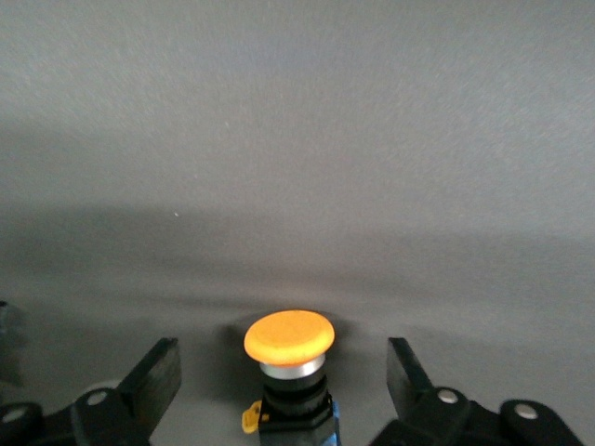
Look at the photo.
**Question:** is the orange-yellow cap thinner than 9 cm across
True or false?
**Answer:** true

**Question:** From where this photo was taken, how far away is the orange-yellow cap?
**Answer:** approximately 15.2 cm

